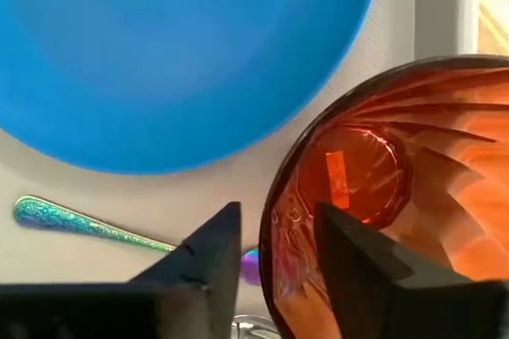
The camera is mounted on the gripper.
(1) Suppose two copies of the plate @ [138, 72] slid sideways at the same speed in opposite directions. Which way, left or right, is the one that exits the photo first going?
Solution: left
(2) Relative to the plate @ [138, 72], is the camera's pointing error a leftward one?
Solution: no
